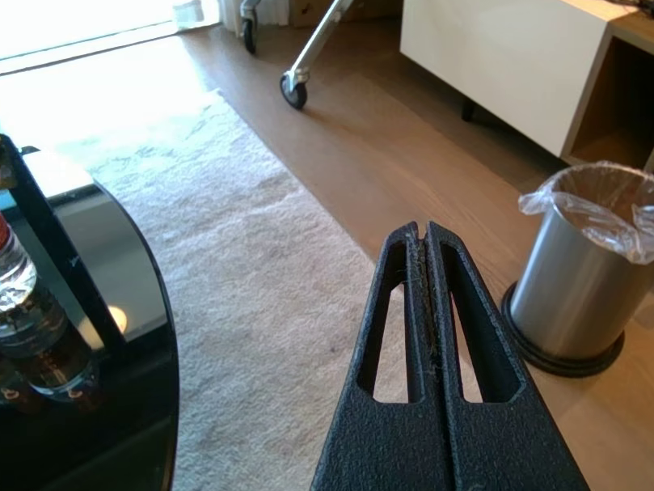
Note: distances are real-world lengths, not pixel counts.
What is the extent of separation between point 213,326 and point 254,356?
0.349 ft

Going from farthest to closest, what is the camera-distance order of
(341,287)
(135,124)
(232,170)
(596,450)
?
(135,124)
(232,170)
(341,287)
(596,450)

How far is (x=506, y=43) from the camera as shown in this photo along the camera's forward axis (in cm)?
117.5

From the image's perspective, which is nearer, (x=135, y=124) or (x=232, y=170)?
(x=232, y=170)

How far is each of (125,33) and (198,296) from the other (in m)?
1.225

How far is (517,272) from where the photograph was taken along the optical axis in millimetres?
1080

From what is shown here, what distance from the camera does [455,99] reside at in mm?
1573

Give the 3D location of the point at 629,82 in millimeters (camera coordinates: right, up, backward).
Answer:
(621, 335, -1048)

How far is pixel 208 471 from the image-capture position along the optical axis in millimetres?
801

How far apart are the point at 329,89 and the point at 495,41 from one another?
1.844 ft

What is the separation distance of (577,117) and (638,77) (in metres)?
0.144

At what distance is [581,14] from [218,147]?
88.9cm

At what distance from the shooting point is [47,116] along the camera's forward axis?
151.8 cm

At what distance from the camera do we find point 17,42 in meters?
1.800

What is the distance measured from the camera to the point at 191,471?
0.803m

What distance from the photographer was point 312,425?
84.5 cm

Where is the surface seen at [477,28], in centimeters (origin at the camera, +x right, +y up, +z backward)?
(35.3, 50.7, -123.7)

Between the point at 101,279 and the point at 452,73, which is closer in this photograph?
the point at 101,279

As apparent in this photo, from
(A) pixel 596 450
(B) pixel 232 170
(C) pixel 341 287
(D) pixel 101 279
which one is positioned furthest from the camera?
(B) pixel 232 170

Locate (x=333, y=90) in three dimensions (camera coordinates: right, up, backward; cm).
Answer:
(2.1, 46.0, -160.8)

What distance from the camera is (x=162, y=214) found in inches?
48.06

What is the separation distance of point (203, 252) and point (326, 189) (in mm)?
333

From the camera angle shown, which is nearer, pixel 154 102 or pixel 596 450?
pixel 596 450
